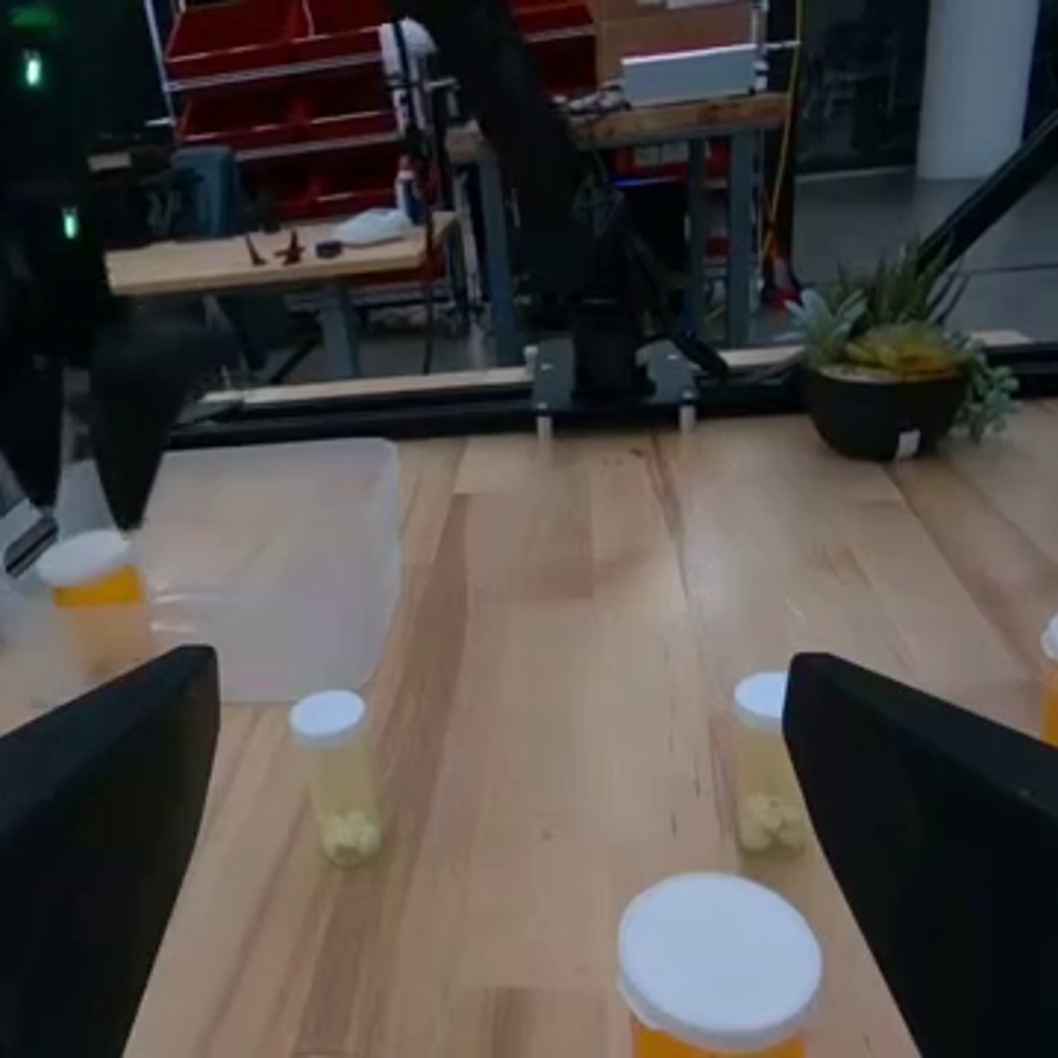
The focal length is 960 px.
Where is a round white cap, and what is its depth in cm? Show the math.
Location: (327, 715)
Opposite edges: (291, 728), (365, 709)
Size in the image = √((365 − 291)² + (728 − 709)²) = 76 px
True size ≈ 2.6 cm
Distance = focal length × true size ÷ size in the image = 960 × 2.6 ÷ 76 = 32.8 cm
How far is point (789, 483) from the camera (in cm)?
60.0
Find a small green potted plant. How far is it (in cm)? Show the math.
Location: (903, 380)
Opposite edges: (860, 278), (934, 448)
Size in the image = √((934 − 860)² + (448 − 278)²) = 185 px
True size ≈ 12.1 cm
Distance = focal length × true size ÷ size in the image = 960 × 12.1 ÷ 185 = 62.8 cm
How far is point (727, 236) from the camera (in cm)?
243.0
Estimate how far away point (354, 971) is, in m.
0.304
